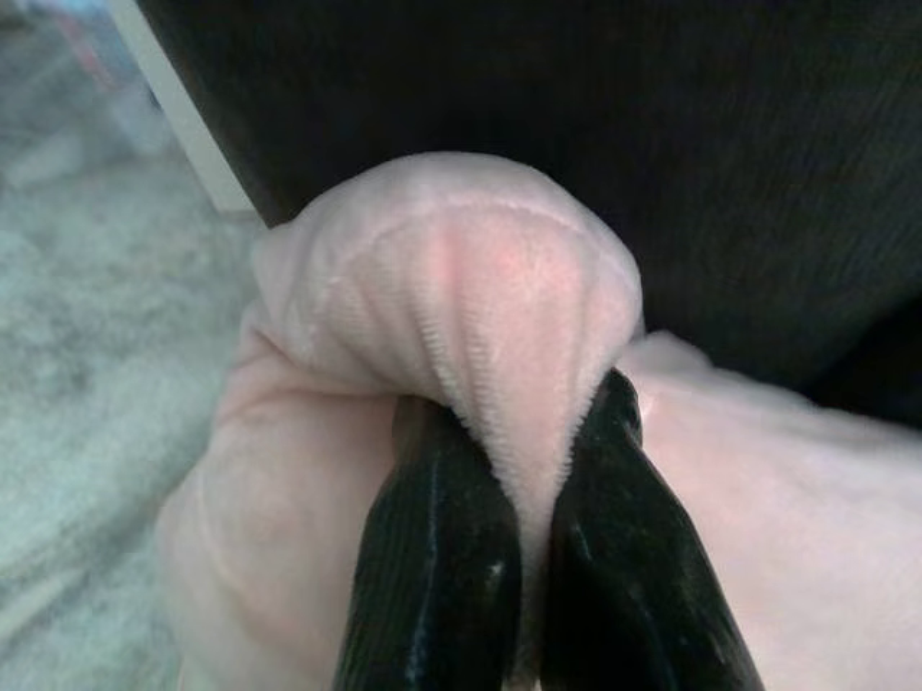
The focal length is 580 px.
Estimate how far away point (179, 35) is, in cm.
11.3
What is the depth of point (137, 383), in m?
0.450
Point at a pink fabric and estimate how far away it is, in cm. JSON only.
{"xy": [450, 279], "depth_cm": 6.6}
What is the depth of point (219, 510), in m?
0.112
